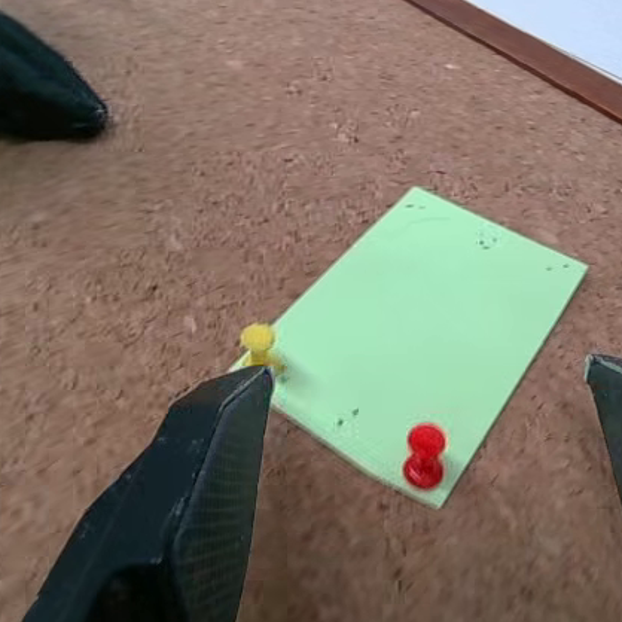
Query: Verify: width of the green note > 3.7 centimeters?
Result: Yep
Query: Any idea how far the green note seen at (423, 326) is from the small yellow pushpin seen at (258, 337)? Give it in cm. No need to be exact.
Result: 4 centimeters
Query: Range to the green note? Give it in cm. No need to be exact.
Result: 13 centimeters
